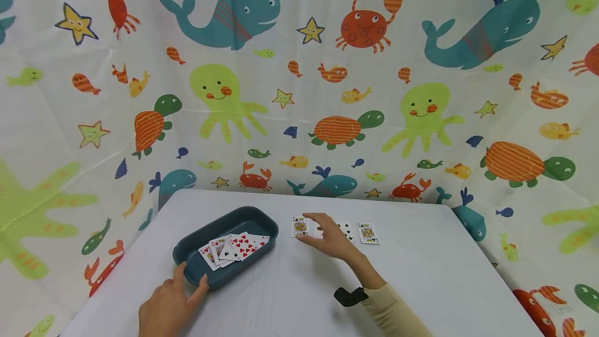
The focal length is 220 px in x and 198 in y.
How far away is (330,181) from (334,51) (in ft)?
1.558

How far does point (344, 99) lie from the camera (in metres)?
0.635

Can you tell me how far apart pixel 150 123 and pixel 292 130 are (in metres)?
0.407

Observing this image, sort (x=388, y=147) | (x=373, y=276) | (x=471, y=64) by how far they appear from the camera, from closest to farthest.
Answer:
(x=373, y=276), (x=471, y=64), (x=388, y=147)

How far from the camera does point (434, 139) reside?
705mm

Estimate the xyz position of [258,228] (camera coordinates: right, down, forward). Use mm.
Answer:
(-122, 201, 661)

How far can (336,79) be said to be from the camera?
0.602 meters

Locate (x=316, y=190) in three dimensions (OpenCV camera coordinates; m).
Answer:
(0.068, 0.099, 0.871)

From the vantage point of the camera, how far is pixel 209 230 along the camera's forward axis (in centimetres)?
61.4

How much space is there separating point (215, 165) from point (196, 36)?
44.3 centimetres

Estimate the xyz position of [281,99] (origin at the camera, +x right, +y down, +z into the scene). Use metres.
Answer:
(-0.053, -0.225, 0.643)

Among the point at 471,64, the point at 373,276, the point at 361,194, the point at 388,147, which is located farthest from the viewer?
the point at 361,194

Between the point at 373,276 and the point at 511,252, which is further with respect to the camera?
the point at 511,252

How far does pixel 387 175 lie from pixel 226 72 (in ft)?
2.152

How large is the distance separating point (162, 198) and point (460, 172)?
105.9 cm

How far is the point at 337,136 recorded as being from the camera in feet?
2.335

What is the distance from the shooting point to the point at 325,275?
558mm

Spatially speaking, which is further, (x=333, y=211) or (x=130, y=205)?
(x=333, y=211)

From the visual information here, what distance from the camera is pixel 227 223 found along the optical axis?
64.4 centimetres

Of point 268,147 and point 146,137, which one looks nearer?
point 146,137

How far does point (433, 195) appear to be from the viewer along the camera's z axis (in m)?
0.865

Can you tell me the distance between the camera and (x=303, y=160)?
0.776 meters

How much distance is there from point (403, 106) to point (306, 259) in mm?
557
